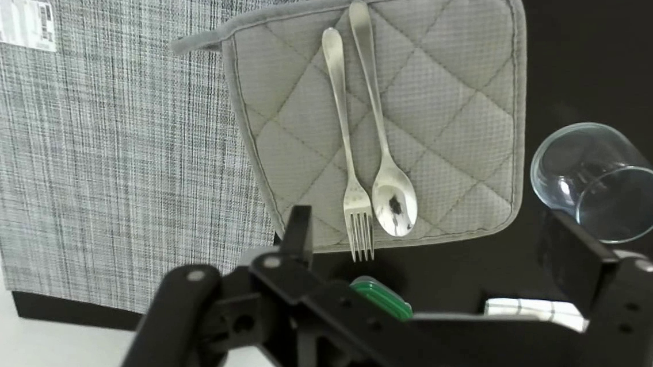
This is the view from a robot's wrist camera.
How far apart are the grey quilted pot holder @ (461, 123) and point (312, 303) in real space, point to point?
A. 15.1 cm
B. 24.2 cm

B

Measure how far the fork @ (340, 95) and the spoon @ (395, 201) are from each other.
A. 2.6 cm
B. 4.8 cm
C. 15.6 cm
D. 8.6 cm

D

I need to know if the fork @ (340, 95) is closer than 13 cm to the camera.
A. No
B. Yes

A

Pick the nearer of point (312, 303) and the spoon @ (395, 201).
A. the spoon @ (395, 201)
B. point (312, 303)

B

